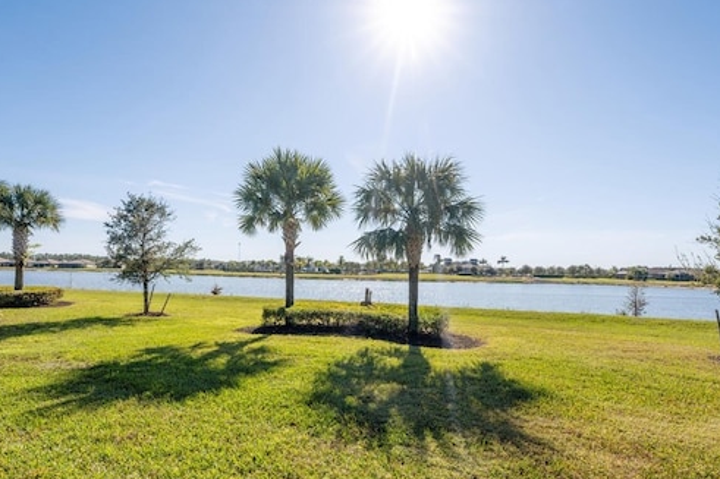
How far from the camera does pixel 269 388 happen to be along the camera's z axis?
282 inches

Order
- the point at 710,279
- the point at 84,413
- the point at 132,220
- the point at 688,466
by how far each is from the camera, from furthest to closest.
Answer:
the point at 132,220, the point at 710,279, the point at 84,413, the point at 688,466

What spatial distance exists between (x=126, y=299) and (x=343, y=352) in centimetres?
2380

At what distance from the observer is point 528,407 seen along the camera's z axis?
21.0 ft

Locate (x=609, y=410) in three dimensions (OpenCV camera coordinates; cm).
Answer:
(407, 281, 636)

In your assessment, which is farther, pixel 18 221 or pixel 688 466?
pixel 18 221

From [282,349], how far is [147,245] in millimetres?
12623

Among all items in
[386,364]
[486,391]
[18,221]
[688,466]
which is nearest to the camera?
[688,466]

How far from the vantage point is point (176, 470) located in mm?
4231

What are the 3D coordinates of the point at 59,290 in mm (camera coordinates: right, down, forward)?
(-17205, 3001, 23124)

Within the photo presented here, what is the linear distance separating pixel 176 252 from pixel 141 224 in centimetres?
208

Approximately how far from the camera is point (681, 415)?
245 inches

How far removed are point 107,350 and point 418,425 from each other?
8665mm

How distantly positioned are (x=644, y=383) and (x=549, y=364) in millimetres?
1927

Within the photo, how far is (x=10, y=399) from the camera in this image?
642cm

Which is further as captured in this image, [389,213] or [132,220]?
[132,220]

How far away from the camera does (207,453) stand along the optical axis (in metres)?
4.66

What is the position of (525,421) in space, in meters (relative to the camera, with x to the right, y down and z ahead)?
(2.48, 2.73, 5.85)

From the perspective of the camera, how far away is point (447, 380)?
8.06 meters

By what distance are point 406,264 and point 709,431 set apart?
956cm

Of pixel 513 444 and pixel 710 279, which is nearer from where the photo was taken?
pixel 513 444

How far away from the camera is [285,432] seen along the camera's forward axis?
5.27 meters

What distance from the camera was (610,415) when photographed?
6159 mm
